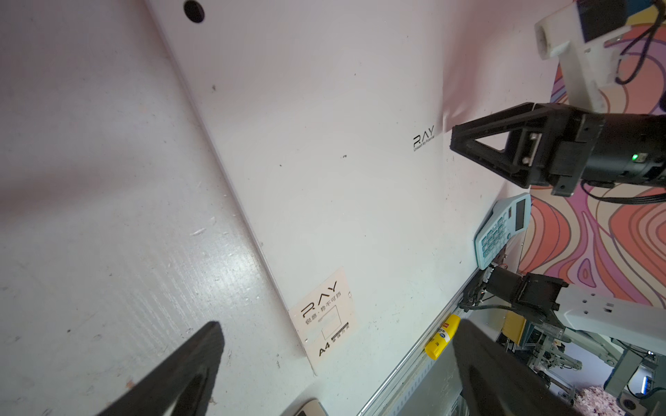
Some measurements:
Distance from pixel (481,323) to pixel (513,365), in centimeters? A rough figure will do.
around 77 centimeters
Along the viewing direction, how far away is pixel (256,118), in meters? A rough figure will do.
around 0.15 meters
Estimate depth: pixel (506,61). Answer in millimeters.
around 342 millimeters
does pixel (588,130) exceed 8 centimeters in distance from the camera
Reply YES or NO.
YES
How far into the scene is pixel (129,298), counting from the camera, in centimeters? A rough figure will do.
around 13 centimeters
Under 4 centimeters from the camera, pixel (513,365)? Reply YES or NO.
NO
